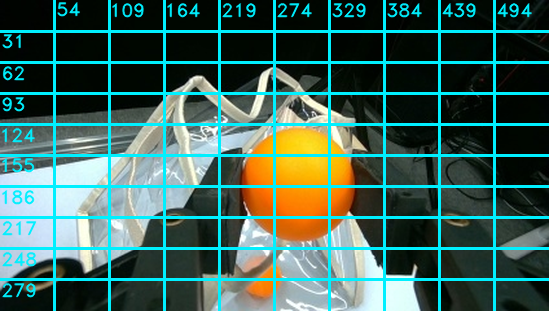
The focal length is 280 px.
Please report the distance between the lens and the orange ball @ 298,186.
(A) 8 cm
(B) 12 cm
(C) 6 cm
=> (A) 8 cm
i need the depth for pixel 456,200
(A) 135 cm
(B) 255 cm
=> (A) 135 cm
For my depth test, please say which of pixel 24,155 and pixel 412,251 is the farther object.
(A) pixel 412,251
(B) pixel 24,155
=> (B) pixel 24,155
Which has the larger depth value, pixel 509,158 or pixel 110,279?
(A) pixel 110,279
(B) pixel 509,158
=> (B) pixel 509,158
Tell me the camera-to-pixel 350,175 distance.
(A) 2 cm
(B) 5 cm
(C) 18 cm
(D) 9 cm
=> (D) 9 cm
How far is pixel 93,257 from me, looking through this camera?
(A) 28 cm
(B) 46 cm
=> (A) 28 cm
